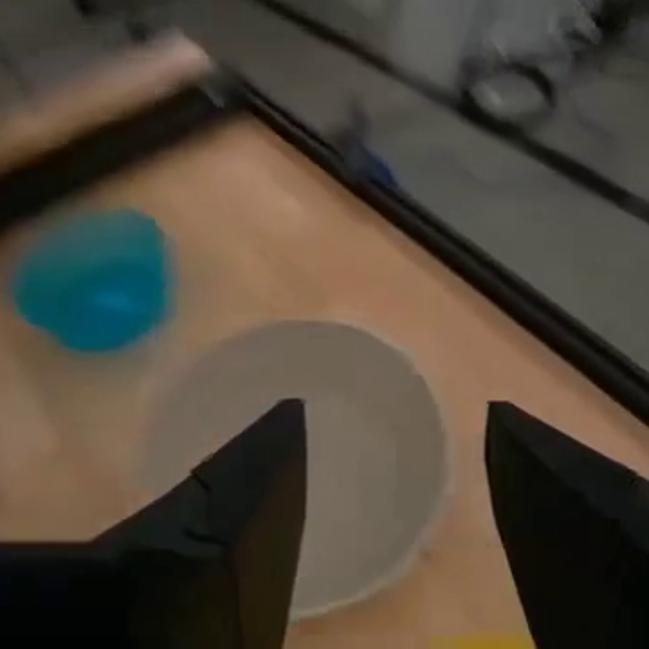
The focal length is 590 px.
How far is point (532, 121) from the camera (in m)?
1.78
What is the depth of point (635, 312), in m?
1.40
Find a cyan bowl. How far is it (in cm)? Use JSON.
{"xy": [96, 283], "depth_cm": 42.7}
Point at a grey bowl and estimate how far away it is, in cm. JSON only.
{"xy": [374, 447], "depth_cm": 36.6}
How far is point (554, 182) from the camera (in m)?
1.65
